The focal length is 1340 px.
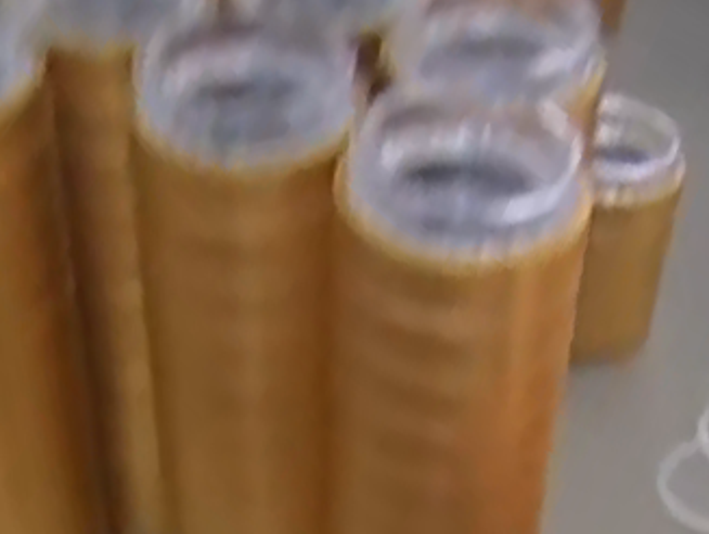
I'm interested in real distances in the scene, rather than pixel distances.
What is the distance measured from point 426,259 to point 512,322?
0.04 m

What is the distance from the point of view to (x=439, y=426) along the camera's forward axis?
1.220 ft

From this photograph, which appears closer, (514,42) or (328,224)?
(328,224)

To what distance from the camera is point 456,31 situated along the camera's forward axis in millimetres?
432

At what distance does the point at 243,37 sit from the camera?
416 mm

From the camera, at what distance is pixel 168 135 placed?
38.2 cm

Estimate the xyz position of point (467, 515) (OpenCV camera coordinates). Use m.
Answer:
(0.034, 0.075, 0.404)

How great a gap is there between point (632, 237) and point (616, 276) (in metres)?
0.02

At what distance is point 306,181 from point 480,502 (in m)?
0.11

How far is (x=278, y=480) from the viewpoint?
43.6 centimetres

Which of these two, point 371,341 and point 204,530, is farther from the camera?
point 204,530

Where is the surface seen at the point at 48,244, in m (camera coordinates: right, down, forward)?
(-0.099, -0.007, 0.439)

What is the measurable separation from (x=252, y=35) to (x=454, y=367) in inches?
4.95

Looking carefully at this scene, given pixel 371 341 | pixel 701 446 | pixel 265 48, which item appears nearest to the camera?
pixel 371 341

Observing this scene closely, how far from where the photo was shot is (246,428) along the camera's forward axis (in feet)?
1.41

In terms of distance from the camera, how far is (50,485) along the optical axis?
49.1cm

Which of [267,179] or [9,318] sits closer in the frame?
[267,179]

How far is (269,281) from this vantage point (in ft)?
1.28

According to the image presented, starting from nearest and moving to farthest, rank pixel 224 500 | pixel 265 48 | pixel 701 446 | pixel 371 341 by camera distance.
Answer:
1. pixel 371 341
2. pixel 265 48
3. pixel 224 500
4. pixel 701 446

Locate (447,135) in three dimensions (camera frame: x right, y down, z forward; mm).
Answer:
(27, -37, 383)

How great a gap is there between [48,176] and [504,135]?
14.9 cm

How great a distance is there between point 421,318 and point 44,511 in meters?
0.21

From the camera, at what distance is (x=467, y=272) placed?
336 mm
